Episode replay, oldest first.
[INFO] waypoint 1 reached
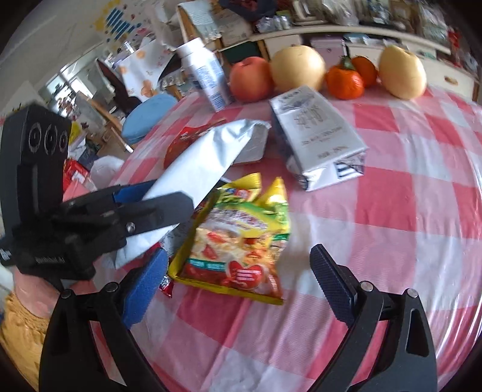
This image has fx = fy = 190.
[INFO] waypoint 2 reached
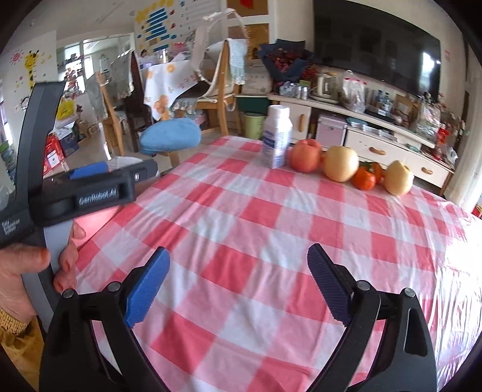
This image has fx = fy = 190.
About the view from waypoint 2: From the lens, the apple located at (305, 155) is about 35.6 cm away.
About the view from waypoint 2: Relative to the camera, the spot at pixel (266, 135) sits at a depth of 37.0 cm.
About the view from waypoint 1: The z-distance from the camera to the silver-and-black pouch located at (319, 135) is 12.9 cm.
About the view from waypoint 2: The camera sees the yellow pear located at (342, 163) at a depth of 32.5 cm.
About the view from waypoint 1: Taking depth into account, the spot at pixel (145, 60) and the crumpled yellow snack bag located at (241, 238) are 145.2 cm apart.
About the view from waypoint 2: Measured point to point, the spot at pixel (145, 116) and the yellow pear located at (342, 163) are 145.5 cm apart.
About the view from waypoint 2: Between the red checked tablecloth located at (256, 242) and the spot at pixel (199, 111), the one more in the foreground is the red checked tablecloth located at (256, 242).
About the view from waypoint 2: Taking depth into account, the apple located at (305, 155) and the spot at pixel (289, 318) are 30.1 cm apart.
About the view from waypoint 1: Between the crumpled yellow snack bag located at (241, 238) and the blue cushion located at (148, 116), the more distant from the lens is the blue cushion.
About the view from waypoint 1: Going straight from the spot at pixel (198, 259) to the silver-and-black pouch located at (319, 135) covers 12.5 cm.
